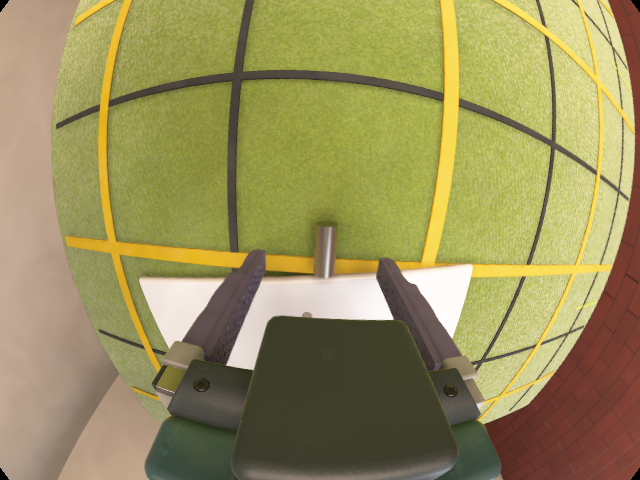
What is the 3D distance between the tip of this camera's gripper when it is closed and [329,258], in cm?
2.2

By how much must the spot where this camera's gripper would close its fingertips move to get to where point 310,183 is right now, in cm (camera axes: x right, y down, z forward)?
(-0.9, -6.3, 1.7)

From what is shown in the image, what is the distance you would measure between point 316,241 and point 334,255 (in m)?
0.019

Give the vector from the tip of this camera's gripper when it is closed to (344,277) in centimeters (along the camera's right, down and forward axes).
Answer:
(2.0, 1.5, 3.7)

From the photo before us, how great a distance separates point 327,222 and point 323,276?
4.4 cm

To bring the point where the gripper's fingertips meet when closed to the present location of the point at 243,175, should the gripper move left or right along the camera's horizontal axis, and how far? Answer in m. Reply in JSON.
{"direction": "left", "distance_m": 0.064}

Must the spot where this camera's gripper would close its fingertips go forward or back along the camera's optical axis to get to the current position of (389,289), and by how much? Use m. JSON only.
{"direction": "back", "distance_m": 0.031}

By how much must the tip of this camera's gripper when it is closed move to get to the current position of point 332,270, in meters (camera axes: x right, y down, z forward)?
(0.009, 0.008, 0.027)

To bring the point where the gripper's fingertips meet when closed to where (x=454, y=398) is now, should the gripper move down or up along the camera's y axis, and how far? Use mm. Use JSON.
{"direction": "down", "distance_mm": 26}

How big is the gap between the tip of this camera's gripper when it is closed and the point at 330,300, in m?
0.058

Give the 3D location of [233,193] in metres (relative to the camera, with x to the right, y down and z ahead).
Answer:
(-0.071, -0.038, 0.184)

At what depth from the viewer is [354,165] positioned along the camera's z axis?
0.592 ft

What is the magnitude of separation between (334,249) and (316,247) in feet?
0.048

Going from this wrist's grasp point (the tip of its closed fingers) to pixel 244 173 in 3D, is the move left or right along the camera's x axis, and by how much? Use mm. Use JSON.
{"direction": "left", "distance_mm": 63}

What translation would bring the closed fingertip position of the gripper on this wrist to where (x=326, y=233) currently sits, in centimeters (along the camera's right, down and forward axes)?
(0.3, -2.2, 1.3)

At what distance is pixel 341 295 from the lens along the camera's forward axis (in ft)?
0.688

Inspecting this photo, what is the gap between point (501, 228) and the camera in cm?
20.0

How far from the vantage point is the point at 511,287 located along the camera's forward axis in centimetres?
22.7

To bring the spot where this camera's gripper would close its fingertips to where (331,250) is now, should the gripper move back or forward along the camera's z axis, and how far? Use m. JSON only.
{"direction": "forward", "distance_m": 0.019}

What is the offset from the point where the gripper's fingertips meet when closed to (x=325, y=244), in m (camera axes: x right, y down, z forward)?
(0.003, -0.014, 0.016)
